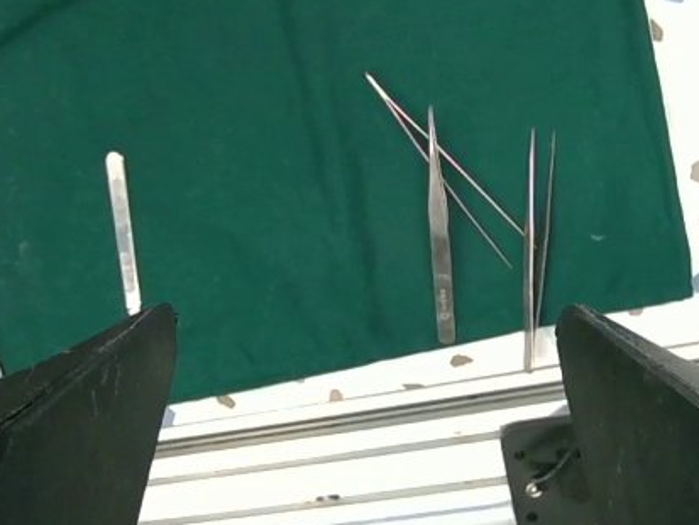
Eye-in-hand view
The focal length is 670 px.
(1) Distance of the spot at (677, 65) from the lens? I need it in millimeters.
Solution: About 332 millimeters
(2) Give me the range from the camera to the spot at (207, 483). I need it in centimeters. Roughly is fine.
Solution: About 43 centimeters
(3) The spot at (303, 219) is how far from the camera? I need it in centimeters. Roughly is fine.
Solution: About 38 centimeters
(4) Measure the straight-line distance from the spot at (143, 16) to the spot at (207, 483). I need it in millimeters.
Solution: About 287 millimeters
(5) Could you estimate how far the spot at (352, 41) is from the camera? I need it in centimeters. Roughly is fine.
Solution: About 36 centimeters
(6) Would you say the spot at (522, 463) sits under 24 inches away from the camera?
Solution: Yes
